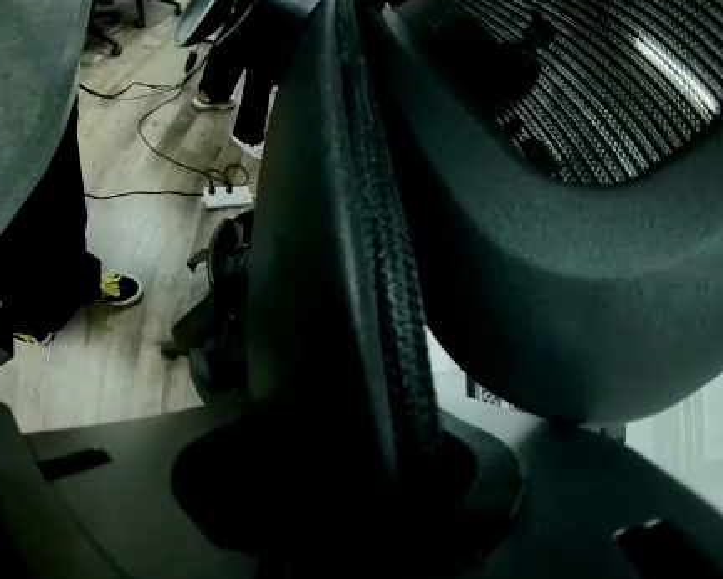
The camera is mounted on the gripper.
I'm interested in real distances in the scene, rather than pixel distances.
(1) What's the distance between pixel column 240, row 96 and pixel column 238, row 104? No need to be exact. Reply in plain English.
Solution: Straight line: 2 inches.
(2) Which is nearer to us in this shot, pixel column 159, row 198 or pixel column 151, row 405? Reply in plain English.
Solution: Should be pixel column 151, row 405.
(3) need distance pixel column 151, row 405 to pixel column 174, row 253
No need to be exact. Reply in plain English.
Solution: It comes to 22 inches.
